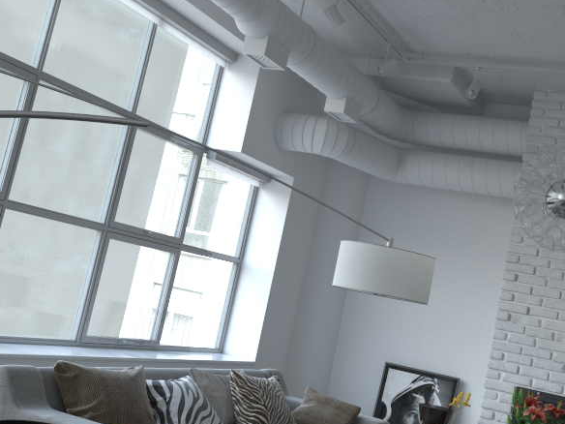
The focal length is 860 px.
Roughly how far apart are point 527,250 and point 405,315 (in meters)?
1.43

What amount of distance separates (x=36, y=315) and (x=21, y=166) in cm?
390

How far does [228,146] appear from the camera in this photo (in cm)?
661

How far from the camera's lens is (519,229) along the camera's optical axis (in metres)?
6.73

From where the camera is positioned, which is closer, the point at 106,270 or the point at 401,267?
the point at 401,267

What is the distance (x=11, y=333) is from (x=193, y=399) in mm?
19095

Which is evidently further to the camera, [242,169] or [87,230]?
[87,230]

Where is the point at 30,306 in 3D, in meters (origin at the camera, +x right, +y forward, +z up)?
(-6.46, 23.02, -2.41)

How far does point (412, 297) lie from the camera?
11.8 ft

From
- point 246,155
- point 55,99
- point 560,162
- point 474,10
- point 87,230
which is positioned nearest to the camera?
point 560,162

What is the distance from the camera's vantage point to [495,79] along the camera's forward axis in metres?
6.88

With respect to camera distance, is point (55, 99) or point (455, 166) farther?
point (55, 99)

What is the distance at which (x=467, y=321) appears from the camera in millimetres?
7380

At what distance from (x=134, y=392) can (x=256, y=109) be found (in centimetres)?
312

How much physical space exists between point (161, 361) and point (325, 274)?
2.21m

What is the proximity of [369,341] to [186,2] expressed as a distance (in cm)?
356

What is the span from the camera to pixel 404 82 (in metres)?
7.06

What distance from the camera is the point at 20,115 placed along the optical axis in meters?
3.01

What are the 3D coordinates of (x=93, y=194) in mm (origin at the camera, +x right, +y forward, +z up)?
(-5160, 24169, 509)

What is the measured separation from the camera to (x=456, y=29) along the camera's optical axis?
233 inches

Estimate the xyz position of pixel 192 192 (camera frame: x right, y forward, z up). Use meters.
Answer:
(-0.68, 6.64, 0.15)

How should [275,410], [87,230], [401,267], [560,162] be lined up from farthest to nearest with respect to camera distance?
1. [87,230]
2. [275,410]
3. [560,162]
4. [401,267]

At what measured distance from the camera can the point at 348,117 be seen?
656 cm
